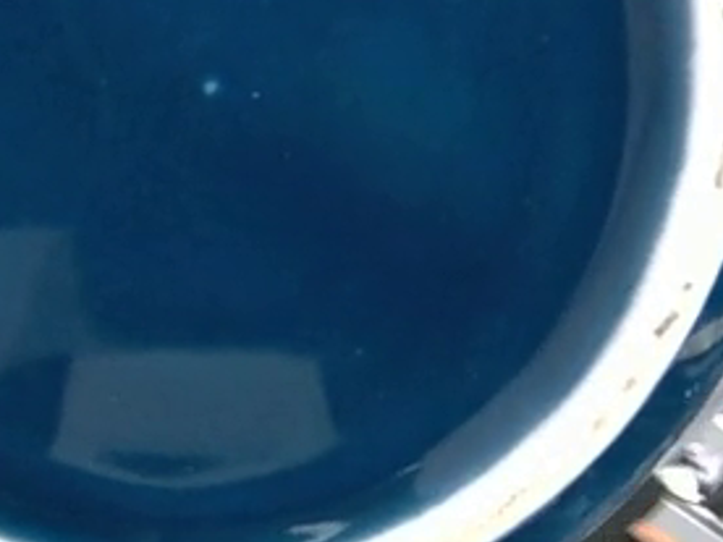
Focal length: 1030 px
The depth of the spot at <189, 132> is 7 centimeters.
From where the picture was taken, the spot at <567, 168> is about 7 centimeters away.
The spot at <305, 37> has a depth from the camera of 7 centimeters.
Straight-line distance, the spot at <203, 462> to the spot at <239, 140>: 2 centimeters.
